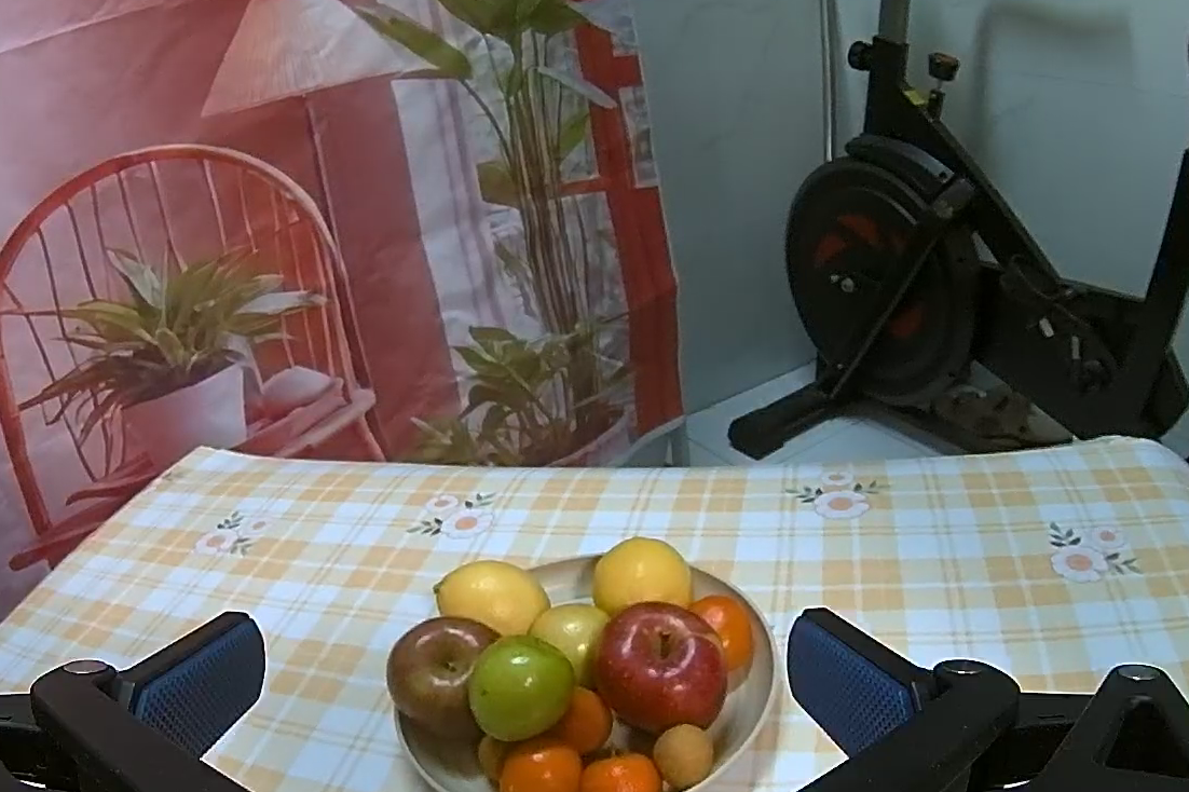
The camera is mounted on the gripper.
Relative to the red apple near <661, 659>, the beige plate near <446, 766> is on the left in the image.
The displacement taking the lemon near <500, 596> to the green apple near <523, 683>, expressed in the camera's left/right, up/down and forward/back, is 1.3 centimeters to the right, 2.0 centimeters down and 8.8 centimeters back.
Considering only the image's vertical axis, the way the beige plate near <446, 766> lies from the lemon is down.
